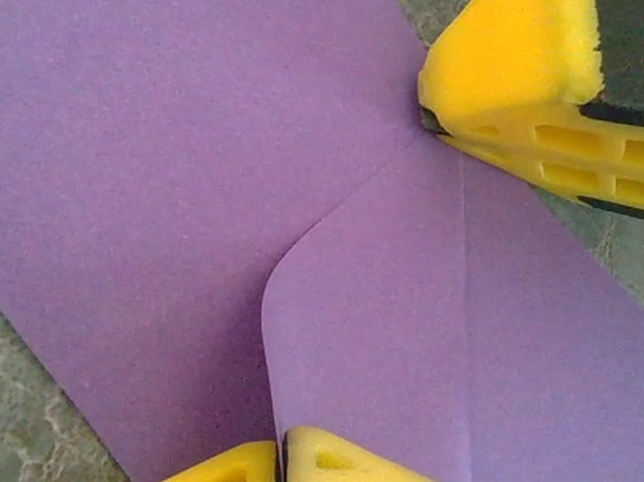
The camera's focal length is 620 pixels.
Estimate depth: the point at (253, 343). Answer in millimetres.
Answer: 98 mm
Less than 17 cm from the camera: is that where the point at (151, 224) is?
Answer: Yes
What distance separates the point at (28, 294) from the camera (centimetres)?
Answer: 8.4 cm
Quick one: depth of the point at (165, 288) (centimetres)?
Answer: 9.4 cm
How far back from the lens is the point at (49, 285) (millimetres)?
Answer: 86 mm
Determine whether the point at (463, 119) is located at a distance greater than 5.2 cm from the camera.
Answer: Yes
